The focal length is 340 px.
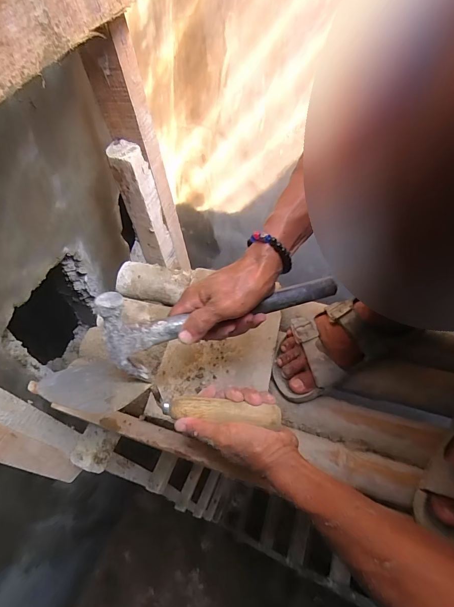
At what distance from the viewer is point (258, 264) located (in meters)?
0.350

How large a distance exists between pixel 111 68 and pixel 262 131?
39.4 cm

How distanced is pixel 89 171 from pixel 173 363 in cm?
36.5

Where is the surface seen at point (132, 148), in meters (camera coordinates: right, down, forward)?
(-0.141, -0.222, 0.493)

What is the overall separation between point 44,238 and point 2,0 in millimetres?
335

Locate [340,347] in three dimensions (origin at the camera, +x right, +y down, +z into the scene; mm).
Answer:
(154, 64, 481)

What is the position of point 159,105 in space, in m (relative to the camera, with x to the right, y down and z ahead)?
(-0.144, -0.403, 0.709)

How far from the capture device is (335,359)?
1.589 ft

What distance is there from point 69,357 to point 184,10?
2.633ft

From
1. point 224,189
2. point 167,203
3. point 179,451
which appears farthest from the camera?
point 224,189

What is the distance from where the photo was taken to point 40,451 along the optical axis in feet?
1.492

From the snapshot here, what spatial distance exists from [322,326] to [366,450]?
0.590ft

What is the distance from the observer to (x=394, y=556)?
245mm

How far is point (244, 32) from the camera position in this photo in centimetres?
60.5

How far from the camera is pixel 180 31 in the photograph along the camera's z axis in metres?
0.660

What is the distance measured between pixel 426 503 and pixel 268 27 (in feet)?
2.426

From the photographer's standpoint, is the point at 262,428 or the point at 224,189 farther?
the point at 224,189

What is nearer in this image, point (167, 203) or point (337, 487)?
point (337, 487)

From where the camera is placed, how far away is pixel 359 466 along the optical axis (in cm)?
45.5

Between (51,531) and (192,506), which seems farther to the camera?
(192,506)

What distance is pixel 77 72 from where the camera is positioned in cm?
42.9

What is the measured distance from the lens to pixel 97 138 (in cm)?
53.7

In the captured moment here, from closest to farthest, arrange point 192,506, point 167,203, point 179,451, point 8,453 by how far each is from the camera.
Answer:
point 8,453 → point 179,451 → point 167,203 → point 192,506
